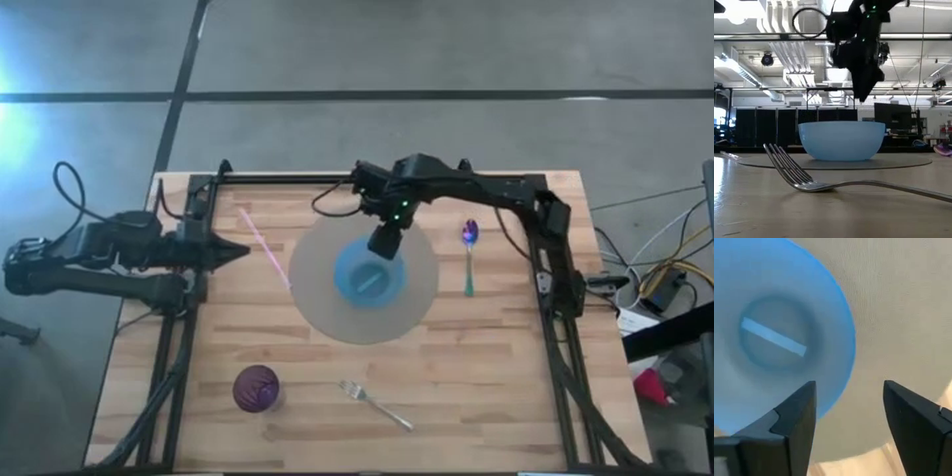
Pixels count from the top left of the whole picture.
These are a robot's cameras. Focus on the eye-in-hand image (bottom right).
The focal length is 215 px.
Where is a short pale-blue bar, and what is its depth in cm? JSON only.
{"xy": [773, 337], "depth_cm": 24.3}
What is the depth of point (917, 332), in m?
0.236
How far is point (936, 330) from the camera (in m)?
0.234
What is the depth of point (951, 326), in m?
0.233
